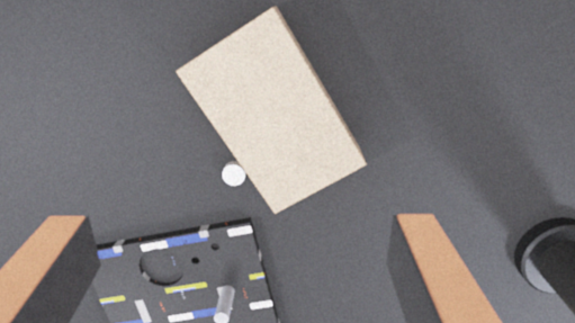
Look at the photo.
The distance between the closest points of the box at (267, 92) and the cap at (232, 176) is 1.5 cm.
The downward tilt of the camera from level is 68°.
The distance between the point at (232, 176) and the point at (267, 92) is 11.5 cm.
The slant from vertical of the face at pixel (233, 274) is 90°.
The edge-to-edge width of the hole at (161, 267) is 5.3 cm.
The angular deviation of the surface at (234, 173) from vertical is 89°.
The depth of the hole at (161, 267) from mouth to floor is 0.6 cm.
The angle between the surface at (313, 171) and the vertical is 90°.
